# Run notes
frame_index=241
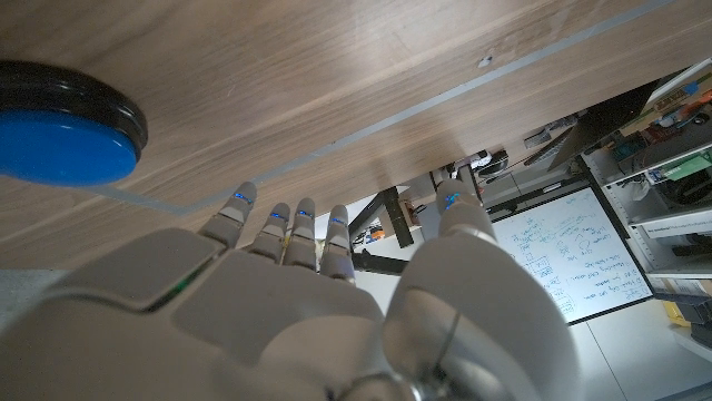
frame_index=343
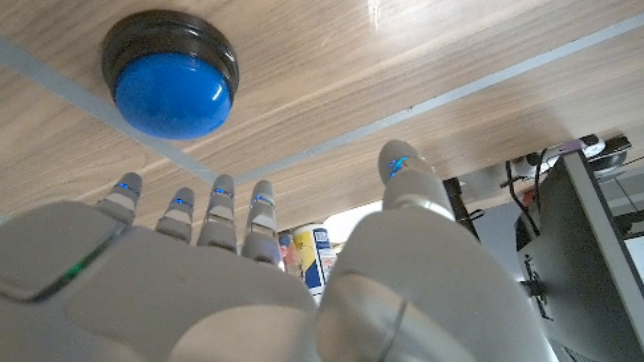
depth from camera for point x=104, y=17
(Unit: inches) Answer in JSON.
{"value_in": 5.9}
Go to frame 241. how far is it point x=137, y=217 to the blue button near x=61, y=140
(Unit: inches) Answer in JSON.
{"value_in": 7.9}
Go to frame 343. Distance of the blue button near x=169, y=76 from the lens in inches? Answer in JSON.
{"value_in": 6.3}
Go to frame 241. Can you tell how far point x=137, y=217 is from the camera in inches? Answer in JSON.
{"value_in": 12.4}
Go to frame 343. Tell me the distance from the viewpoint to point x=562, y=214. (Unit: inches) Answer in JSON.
{"value_in": 22.1}
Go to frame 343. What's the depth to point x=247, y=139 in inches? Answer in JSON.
{"value_in": 11.3}
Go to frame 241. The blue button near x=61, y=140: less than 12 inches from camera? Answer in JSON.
{"value": true}
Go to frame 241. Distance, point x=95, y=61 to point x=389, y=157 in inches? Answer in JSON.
{"value_in": 13.3}
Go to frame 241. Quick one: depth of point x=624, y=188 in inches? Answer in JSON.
{"value_in": 67.3}
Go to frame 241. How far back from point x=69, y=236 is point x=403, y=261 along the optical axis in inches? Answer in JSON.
{"value_in": 18.0}
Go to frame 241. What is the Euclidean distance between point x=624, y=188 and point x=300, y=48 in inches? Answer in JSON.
{"value_in": 97.0}
